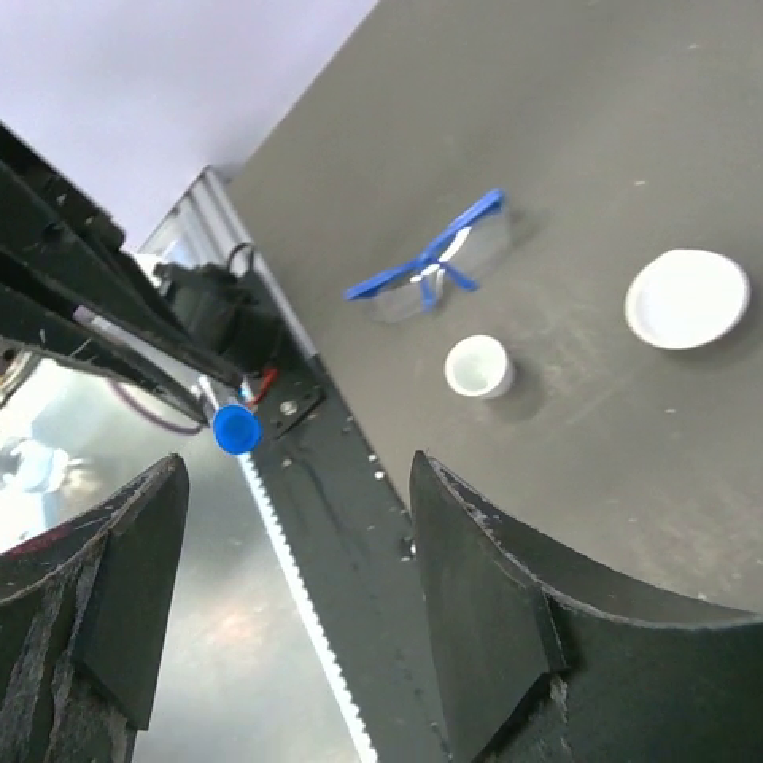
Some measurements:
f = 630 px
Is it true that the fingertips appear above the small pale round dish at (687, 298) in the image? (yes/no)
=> No
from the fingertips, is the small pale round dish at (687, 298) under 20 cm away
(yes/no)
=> No
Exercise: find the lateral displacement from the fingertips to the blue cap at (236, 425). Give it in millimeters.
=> 19 left
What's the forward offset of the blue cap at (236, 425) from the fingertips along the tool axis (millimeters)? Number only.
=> 27
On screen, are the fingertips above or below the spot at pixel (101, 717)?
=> Above
